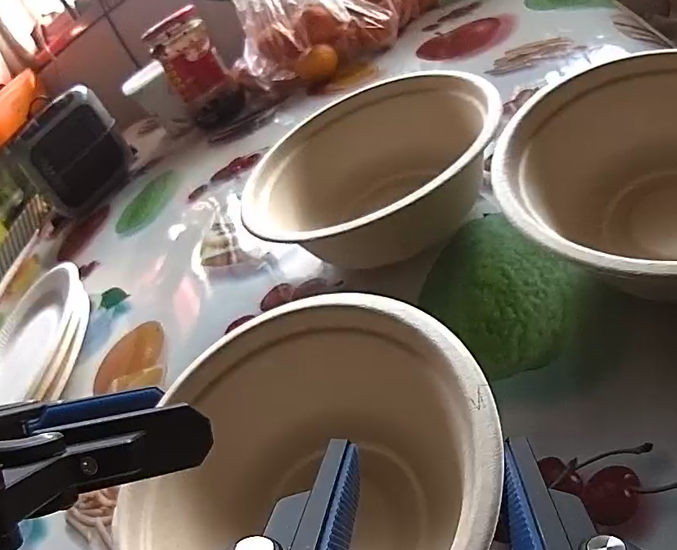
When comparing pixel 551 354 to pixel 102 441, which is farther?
pixel 551 354

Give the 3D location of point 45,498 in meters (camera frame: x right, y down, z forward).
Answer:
(-0.072, 0.050, 0.097)

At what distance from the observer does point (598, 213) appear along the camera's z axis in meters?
0.185

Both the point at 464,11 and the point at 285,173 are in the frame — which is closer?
the point at 285,173

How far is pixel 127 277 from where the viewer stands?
1.231ft

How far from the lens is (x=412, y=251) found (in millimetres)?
211

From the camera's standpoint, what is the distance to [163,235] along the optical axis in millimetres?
392

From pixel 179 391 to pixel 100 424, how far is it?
44mm

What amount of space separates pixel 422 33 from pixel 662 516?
1.582ft

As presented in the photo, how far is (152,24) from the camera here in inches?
28.11

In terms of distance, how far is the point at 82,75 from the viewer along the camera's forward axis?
0.772m

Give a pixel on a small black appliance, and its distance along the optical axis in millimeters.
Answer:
(77, 160), 523 millimeters

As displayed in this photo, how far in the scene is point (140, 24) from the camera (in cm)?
71.3

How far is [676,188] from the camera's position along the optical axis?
0.570 feet

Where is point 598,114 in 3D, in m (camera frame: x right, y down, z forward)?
(0.107, -0.071, 0.186)

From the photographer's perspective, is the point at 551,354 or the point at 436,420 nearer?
the point at 436,420

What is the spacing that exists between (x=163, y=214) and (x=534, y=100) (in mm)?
331

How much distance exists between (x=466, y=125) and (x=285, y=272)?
0.122 metres
